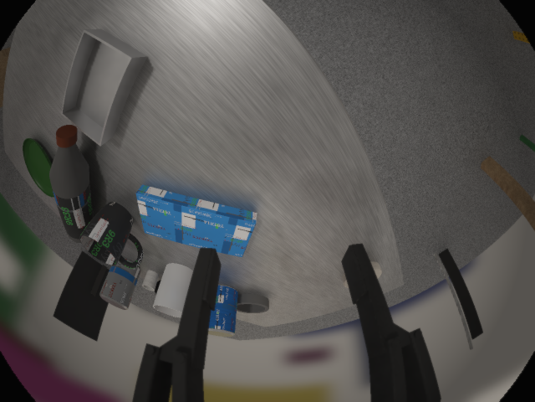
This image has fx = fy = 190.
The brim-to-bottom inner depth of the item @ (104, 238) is 0.069 m.
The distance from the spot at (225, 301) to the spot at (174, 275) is 0.121 m.
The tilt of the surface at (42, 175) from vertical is 89°.
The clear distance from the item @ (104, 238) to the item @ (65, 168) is 0.012 m.
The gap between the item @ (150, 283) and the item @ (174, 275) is 0.032 m.
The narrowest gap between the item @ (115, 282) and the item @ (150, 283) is 0.016 m.
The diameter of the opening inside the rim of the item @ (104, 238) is 0.068 m.
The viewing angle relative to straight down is 40°.
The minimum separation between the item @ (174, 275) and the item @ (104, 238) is 0.070 m.
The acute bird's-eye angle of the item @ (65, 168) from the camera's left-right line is 56°.
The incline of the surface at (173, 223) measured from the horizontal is 0°.
